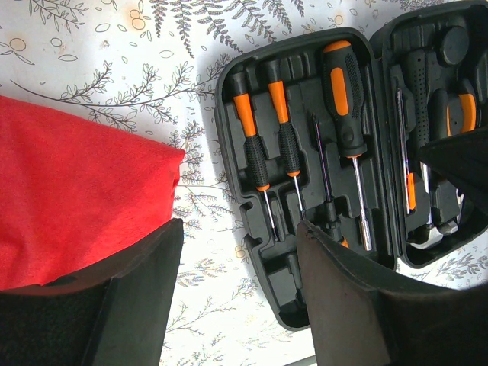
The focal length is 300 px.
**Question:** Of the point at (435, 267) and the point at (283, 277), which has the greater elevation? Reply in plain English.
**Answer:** The point at (283, 277) is higher.

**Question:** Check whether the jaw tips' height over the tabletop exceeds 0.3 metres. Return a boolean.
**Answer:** false

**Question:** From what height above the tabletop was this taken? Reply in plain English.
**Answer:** It's 0.245 metres up.

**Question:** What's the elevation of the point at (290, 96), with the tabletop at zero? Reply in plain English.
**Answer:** It's 0.022 metres up.

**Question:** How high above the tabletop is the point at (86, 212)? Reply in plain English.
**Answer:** Its height is 0.031 metres.

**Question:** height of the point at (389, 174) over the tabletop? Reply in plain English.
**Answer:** It's 0.028 metres up.

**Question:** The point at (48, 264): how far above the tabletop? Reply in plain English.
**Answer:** Its height is 0.033 metres.

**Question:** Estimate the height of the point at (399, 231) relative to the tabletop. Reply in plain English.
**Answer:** Its height is 0.032 metres.

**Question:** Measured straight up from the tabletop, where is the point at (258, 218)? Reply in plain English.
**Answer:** Its height is 0.030 metres.

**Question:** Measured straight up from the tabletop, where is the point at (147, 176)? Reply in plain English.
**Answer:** Its height is 0.027 metres.

